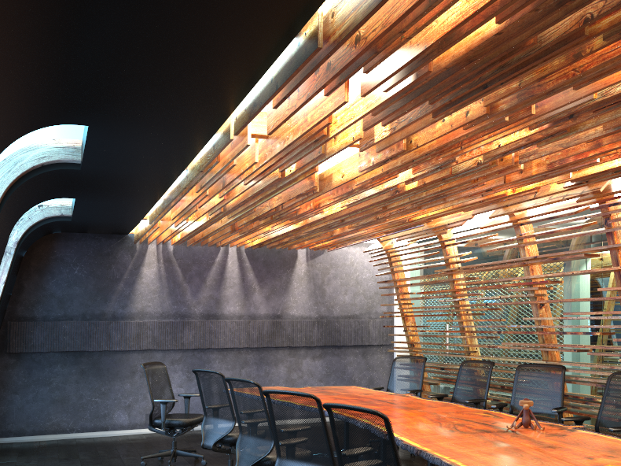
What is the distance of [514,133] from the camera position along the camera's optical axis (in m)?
4.91

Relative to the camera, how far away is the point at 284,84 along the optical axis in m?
3.82

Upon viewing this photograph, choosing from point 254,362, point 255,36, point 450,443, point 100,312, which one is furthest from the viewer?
point 254,362

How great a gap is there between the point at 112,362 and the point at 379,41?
884 centimetres

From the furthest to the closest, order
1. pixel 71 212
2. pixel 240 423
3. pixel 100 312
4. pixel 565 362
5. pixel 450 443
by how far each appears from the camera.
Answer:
pixel 100 312 > pixel 71 212 > pixel 565 362 > pixel 240 423 > pixel 450 443

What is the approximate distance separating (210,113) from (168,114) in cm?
29

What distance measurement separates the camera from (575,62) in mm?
3461

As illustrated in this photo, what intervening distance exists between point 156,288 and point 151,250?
605 millimetres

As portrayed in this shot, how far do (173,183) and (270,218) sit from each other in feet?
5.84

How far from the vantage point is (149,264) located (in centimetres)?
1132

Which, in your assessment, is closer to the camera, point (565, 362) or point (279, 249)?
point (565, 362)

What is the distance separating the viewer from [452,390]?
36.8 ft

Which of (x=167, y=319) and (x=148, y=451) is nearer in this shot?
(x=148, y=451)

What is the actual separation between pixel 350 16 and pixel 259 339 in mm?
9133

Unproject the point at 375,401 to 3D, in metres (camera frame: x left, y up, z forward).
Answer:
(-0.70, -1.80, 7.71)

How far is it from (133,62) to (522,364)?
5573mm

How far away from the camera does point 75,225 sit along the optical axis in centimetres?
1002

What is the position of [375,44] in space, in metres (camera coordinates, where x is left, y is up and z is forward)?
(-0.32, 0.94, 3.34)

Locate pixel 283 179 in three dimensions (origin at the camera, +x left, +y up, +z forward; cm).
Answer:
(25, 49, 631)

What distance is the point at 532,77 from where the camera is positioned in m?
3.75

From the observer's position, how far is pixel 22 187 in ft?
20.9

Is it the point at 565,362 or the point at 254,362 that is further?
the point at 254,362

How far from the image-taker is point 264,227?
929cm
